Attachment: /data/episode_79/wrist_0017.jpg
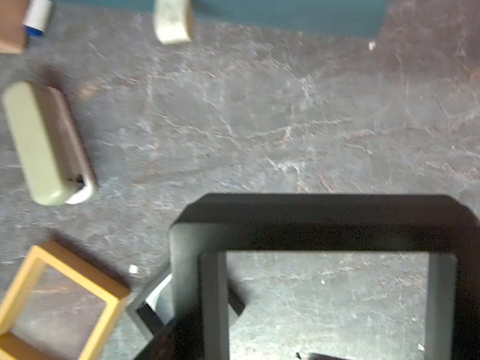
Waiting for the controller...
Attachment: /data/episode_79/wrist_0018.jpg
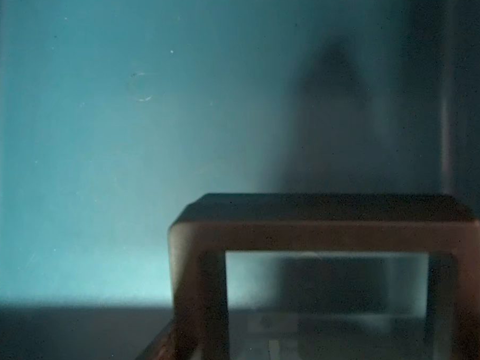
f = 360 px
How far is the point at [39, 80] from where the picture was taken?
15.7cm.
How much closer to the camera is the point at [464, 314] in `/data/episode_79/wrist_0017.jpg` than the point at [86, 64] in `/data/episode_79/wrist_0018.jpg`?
7.9cm.
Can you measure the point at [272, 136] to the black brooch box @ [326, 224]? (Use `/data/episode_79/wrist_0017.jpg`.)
25.4cm.
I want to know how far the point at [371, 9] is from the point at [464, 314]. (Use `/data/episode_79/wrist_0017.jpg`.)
11.0cm.
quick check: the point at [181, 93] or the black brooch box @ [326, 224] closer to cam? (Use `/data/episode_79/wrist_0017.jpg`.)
The black brooch box @ [326, 224].
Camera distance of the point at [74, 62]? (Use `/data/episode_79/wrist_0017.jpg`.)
37.9cm.
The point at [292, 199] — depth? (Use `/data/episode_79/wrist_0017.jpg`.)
8.8cm.
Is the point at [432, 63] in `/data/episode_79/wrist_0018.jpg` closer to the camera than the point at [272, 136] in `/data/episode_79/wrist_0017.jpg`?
Yes.
